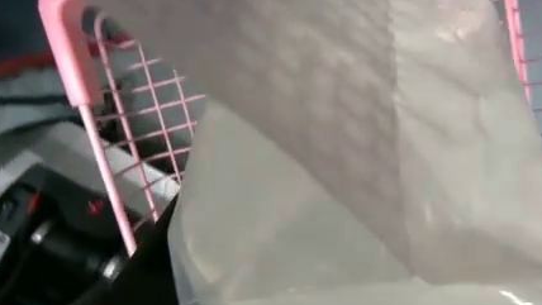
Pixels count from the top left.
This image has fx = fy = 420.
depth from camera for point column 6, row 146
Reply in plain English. Estimated at 79.8 centimeters.
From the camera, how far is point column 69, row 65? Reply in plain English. Approximately 29.4 centimeters.
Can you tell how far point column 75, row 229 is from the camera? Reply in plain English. I'd estimate 83.5 centimeters.
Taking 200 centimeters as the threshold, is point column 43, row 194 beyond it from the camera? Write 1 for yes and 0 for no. 0
